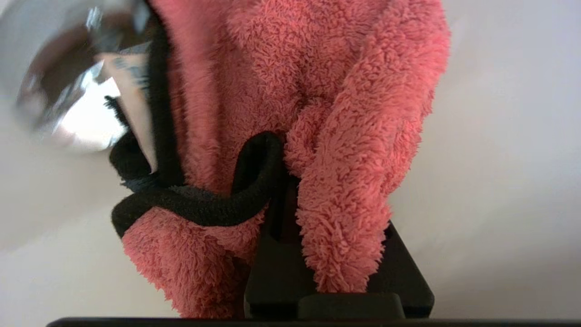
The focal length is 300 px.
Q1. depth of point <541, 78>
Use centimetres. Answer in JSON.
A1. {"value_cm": 9.8}

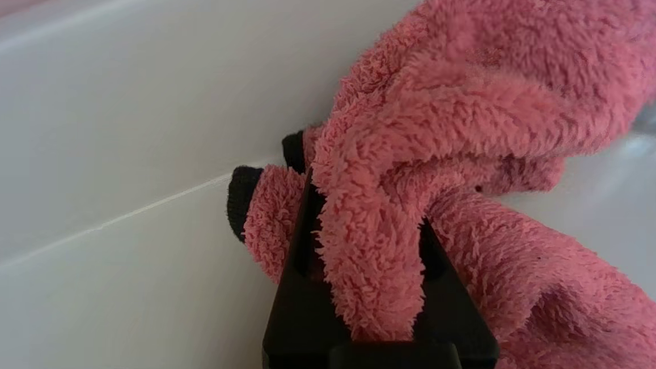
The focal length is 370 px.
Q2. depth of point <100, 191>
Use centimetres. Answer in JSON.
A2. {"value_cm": 17.0}

